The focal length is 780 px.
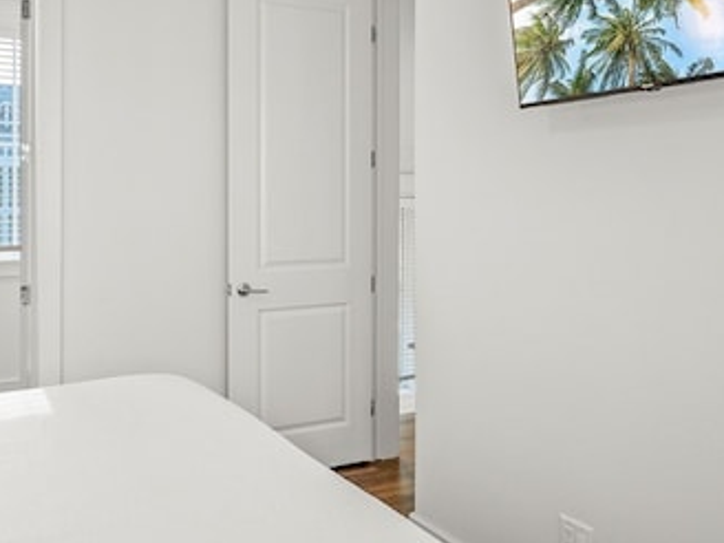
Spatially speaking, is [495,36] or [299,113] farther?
[299,113]

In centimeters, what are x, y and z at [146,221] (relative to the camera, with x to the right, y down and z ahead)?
(-91, -21, 321)

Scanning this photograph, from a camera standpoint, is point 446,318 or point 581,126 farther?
point 446,318

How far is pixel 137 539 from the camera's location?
135 cm

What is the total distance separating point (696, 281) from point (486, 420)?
0.88 metres

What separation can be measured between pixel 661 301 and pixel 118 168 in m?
2.13

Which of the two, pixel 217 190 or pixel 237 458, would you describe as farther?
pixel 217 190

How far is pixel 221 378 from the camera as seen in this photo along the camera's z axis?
3435 millimetres

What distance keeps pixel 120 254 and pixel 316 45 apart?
128cm

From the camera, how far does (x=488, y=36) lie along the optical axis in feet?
7.91

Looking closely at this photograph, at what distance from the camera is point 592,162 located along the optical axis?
6.98 ft

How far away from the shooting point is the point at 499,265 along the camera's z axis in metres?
2.45

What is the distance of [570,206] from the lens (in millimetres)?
2198

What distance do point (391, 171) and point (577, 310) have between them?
171cm

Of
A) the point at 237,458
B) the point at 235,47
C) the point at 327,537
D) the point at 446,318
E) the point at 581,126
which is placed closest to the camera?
the point at 327,537

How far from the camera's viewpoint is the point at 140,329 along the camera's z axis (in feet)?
10.6

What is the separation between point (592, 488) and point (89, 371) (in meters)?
1.94

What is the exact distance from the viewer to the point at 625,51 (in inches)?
73.1

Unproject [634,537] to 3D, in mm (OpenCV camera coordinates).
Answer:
(681, 664, 2105)

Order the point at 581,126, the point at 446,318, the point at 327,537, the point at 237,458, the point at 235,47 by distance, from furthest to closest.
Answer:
the point at 235,47
the point at 446,318
the point at 581,126
the point at 237,458
the point at 327,537

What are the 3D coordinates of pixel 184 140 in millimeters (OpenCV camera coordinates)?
(-768, -568, 3266)

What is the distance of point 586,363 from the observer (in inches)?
86.3

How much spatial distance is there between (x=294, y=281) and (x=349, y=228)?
37 cm
